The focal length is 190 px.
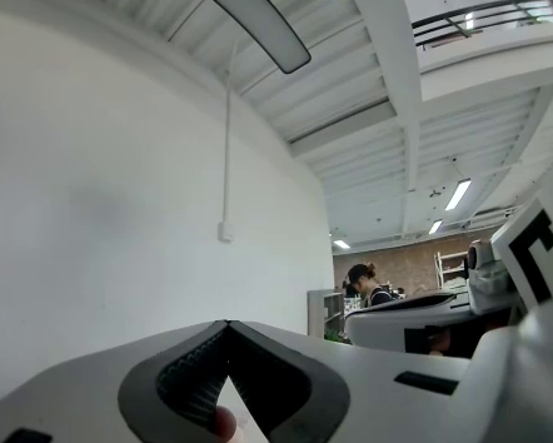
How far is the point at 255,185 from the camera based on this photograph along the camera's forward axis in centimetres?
128.1

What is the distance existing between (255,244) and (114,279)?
2.602ft

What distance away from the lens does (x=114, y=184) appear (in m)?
0.493

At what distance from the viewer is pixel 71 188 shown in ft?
1.191

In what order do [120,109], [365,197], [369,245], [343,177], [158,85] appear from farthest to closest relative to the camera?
[369,245] → [365,197] → [343,177] → [158,85] → [120,109]

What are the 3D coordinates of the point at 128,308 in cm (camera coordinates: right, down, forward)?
(-46.3, 28.7, 44.9)

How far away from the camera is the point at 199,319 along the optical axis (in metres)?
0.679

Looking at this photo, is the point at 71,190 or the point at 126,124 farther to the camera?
the point at 126,124

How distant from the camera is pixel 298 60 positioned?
91.4cm

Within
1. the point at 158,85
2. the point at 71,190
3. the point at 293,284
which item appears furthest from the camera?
the point at 293,284

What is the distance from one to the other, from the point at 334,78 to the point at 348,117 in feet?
1.576

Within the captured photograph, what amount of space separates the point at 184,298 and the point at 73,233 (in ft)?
1.534

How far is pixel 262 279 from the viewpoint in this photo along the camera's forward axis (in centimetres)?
111.3

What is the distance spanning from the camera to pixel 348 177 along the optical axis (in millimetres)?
2842

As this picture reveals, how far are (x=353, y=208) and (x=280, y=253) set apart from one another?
3.053 metres

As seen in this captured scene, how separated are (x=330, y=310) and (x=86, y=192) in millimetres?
2043

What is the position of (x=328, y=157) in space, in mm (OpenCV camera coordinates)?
(670, -803, 2370)

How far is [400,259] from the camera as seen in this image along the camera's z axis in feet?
20.119

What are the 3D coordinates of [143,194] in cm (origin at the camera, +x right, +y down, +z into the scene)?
(-49.0, -10.7, 58.6)

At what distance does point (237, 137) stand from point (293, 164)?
0.915 m

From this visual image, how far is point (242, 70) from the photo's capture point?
123.6 centimetres

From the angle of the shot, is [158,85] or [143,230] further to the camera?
[158,85]

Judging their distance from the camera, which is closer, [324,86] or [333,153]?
[324,86]
